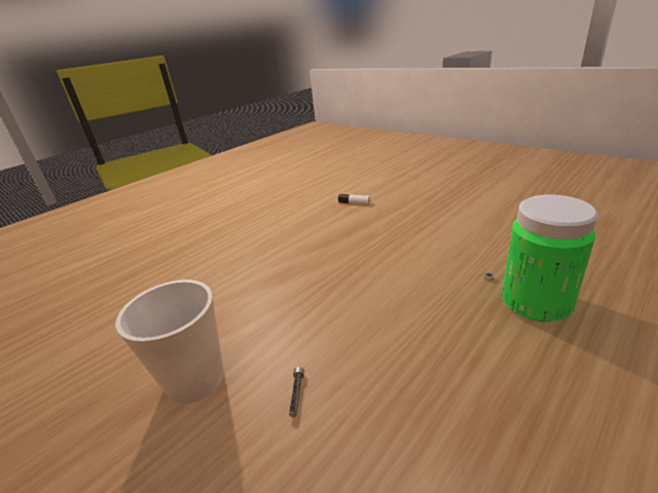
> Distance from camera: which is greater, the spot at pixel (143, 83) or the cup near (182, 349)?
The spot at pixel (143, 83)
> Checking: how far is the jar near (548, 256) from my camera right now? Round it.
Approx. 31 cm
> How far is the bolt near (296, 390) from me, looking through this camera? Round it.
Approx. 30 cm
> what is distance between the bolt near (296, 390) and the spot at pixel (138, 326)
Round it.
Approx. 13 cm
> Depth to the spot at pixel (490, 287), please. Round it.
Approx. 39 cm
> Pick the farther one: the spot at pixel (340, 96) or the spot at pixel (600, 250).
The spot at pixel (340, 96)
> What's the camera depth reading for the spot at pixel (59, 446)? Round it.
Approx. 29 cm
